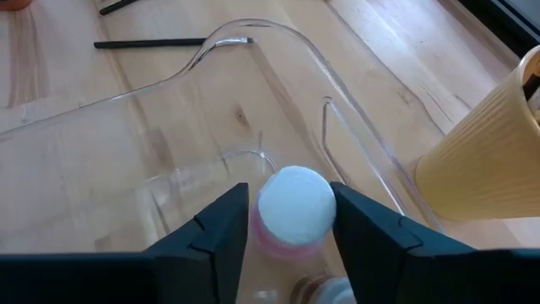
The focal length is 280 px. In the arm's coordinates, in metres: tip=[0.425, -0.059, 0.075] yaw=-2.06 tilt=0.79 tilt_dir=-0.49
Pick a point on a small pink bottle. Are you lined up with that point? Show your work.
Small pink bottle: at (294, 207)
Going straight down, the gripper lands at: (295, 196)
Gap right in the image: about -0.003 m
Gap up in the image: about -0.009 m
Image right, in the arm's axes = (cos(yaw), sin(yaw)) = (cos(-2.06), sin(-2.06)) = (-0.470, -0.883)
Image up, in the arm's axes = (-sin(yaw), cos(yaw)) = (0.883, -0.470)
Move = gap right * image right + gap up * image up = -0.003 * (-0.470, -0.883) + (-0.009) * (0.883, -0.470) = (-0.007, 0.007) m
Goal = tip + move = (0.425, -0.059) + (-0.007, 0.007) = (0.418, -0.052) m
Length of the move = sqrt((-0.007)^2 + 0.007^2) = 0.010 m
Lined up (within 0.02 m)? 0.010 < 0.02, so yes
